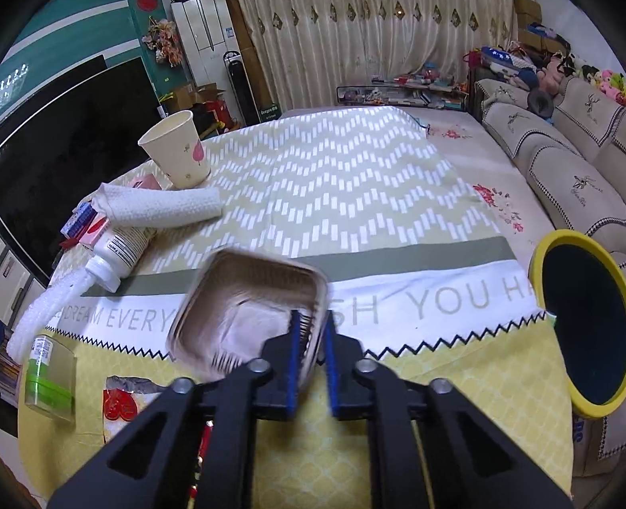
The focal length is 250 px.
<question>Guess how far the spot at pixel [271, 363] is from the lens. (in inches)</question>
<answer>3.0 inches.</answer>
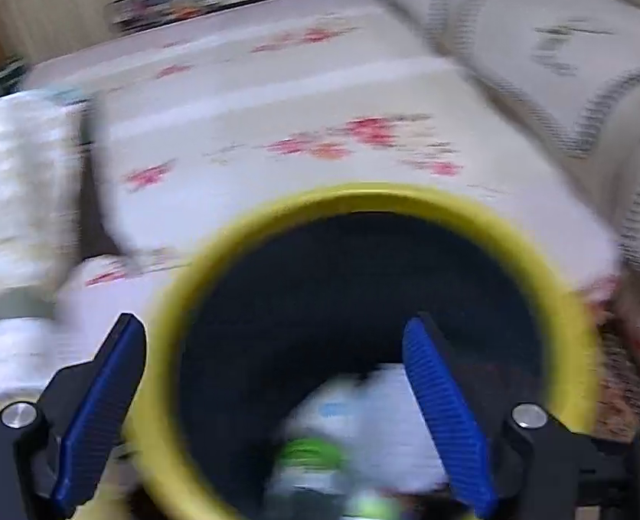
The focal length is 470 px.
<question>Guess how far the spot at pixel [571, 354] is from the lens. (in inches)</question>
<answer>7.9 inches.</answer>
